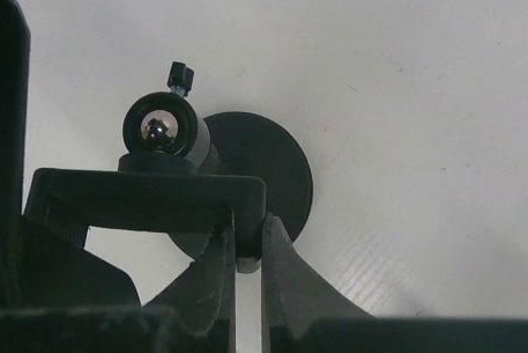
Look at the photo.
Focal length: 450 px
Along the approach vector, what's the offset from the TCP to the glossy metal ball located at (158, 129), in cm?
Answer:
3.5 centimetres in the pointing direction.
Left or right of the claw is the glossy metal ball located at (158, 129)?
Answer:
Left, that's it.
